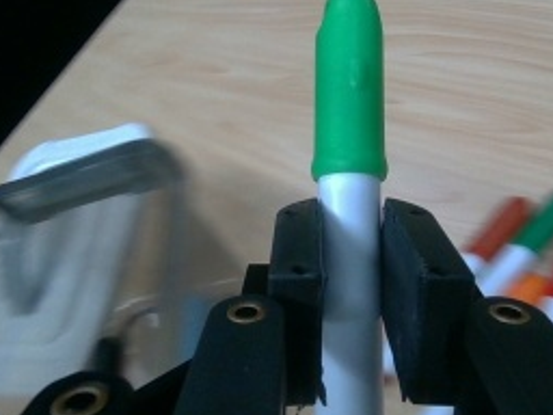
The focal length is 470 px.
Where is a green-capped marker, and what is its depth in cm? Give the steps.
Pixel: (351, 44)
Opposite edges: (316, 82), (381, 82)
Span in the image = 381 - 316 = 65 px
True span ≈ 1.5 cm
Distance = focal length * true span / span in the image = 470 * 1.5 / 65 = 10.8 cm
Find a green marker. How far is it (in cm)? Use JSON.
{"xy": [519, 253], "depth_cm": 25.1}
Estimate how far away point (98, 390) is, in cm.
6.0
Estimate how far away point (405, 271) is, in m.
0.08
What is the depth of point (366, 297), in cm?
9.4
